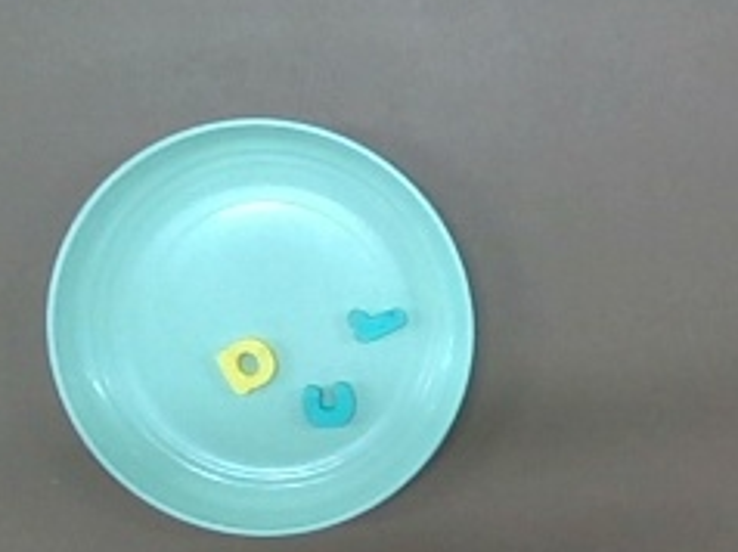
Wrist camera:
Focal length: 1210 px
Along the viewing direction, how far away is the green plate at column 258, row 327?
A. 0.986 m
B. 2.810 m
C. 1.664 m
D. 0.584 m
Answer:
D.
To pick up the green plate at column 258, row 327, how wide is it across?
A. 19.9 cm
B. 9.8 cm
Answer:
A.
